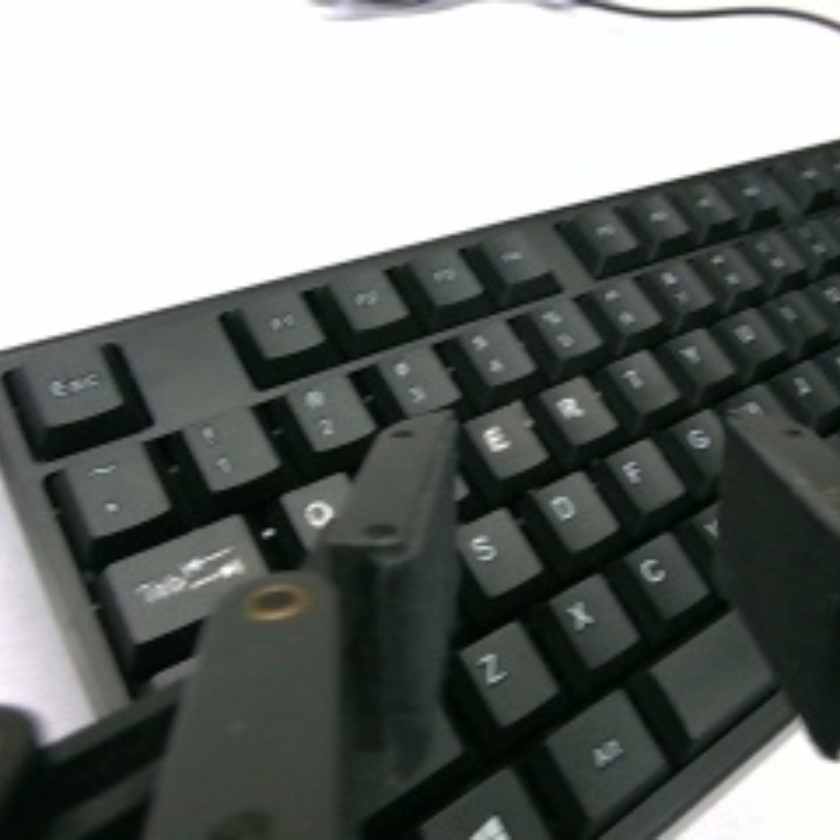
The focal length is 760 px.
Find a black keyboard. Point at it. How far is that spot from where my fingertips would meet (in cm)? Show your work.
Where the fingertips would meet: pixel (593, 470), depth ≈ 11.4 cm
Black keyboard: pixel (834, 285), depth ≈ 20.9 cm
Ahead = object depth - fingertip depth = 20.9 - 11.4 = 9.5 cm
Right of the fingertips ≈ 7.5 cm
Down from the fingertips ≈ -4.5 cm
Straight-line distance = sqrt(ahead^2 + right^2 + down^2) = sqrt(9.5^2 + 7.5^2 + (-4.5)^2) = 12.9 cm
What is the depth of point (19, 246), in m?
0.166
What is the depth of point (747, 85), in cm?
30.0
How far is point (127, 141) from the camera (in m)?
0.192
